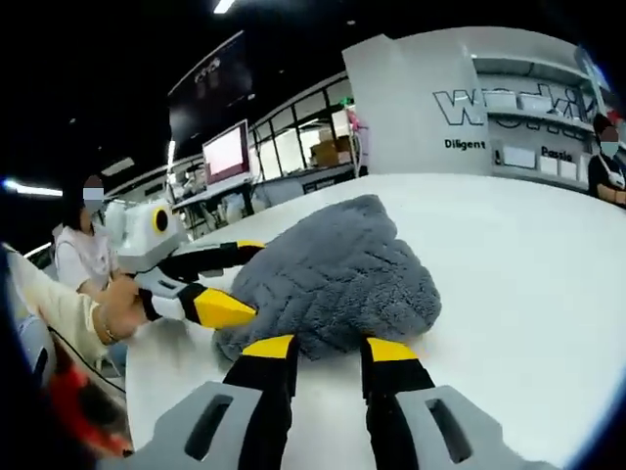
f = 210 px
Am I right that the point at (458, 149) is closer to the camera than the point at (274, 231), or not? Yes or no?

No.

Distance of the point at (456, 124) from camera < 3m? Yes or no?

Yes.

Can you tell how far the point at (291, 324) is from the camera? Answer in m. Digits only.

0.127

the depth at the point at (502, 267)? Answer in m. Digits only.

0.178

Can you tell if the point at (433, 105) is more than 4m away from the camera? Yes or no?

No.

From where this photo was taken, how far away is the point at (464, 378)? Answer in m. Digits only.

0.093

